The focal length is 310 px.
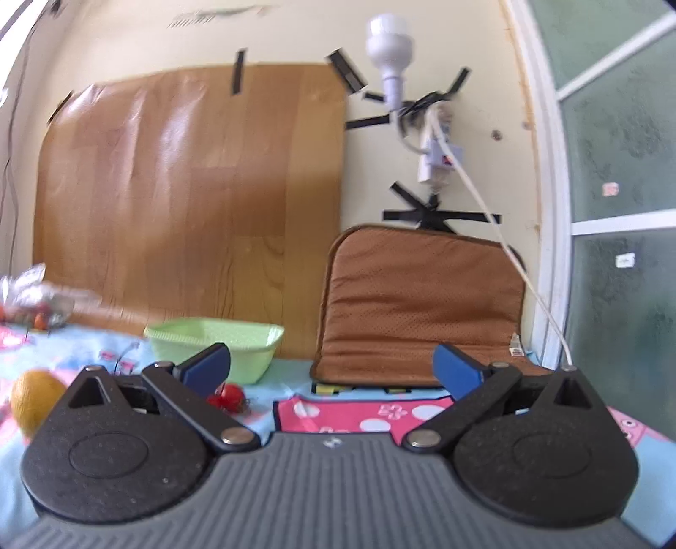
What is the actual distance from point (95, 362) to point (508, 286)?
676mm

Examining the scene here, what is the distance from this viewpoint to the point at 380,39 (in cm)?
38.2

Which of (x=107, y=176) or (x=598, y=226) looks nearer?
(x=598, y=226)

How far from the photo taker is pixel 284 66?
1.690 ft

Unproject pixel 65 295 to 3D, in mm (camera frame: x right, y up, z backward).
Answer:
(-502, -47, -441)

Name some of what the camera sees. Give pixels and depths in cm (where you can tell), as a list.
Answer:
- red tomato (230, 395): 26.6 cm
- white cable (507, 254)
- brown cushion (423, 304): 50.9 cm
- yellow fruit (34, 399)

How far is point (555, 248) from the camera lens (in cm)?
48.6

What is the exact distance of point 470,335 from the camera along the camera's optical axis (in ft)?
1.672

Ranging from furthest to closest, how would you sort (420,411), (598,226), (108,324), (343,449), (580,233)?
1. (108,324)
2. (580,233)
3. (598,226)
4. (420,411)
5. (343,449)

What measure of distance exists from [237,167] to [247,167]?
0.018 meters

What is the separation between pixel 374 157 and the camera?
0.525 meters

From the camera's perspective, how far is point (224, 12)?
51.2 cm

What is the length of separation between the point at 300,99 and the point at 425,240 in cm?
33.8

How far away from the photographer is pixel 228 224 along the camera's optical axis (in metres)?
0.508

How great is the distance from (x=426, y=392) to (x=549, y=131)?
55.9 centimetres

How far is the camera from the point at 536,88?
49.2 cm

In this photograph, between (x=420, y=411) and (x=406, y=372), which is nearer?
(x=420, y=411)

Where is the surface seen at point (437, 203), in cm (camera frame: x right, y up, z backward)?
(18.9, 11.8, -52.3)
